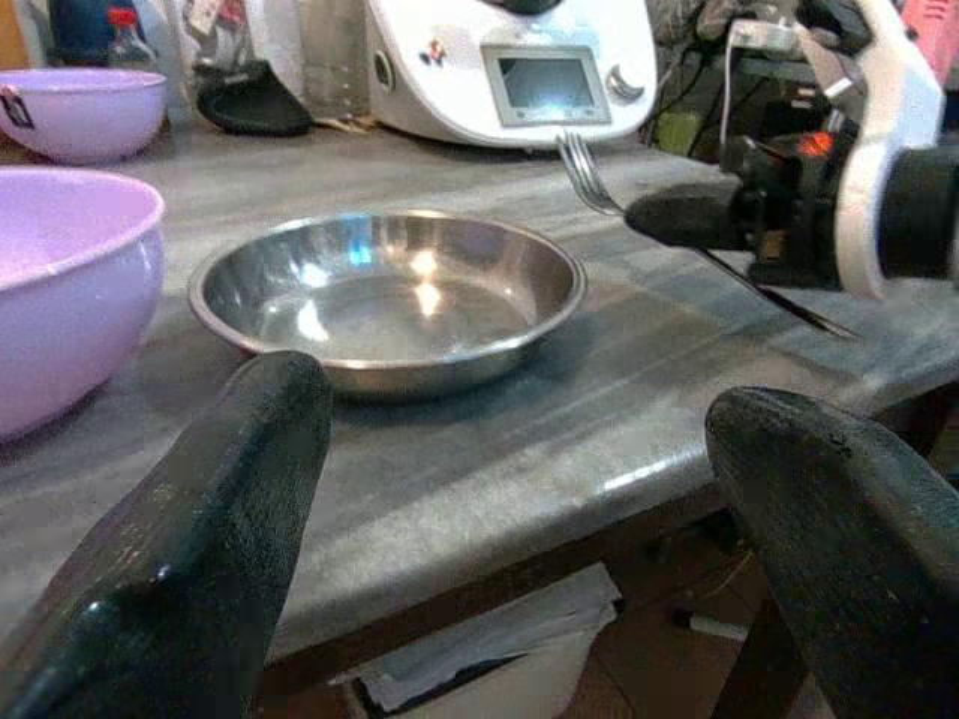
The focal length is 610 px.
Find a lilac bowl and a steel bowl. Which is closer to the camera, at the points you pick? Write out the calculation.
Lilac bowl: pixel (71, 321), depth ≈ 17.2 cm
Steel bowl: pixel (414, 306), depth ≈ 28.5 cm
Depths: 17.2 < 28.5
Closer to the camera: lilac bowl
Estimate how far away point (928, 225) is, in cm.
19.3
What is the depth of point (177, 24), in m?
0.618
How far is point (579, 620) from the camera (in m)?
0.719
